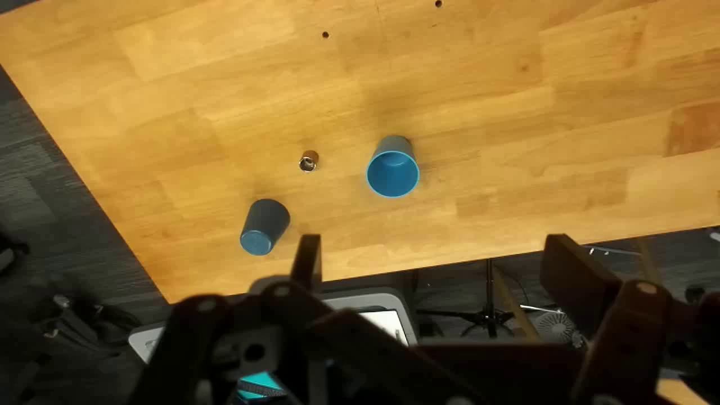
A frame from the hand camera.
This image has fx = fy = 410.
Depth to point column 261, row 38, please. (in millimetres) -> 599
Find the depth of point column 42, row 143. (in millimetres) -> 1727
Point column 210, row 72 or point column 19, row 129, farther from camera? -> point column 19, row 129
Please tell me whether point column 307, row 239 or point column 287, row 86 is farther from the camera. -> point column 287, row 86
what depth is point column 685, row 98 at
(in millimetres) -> 575
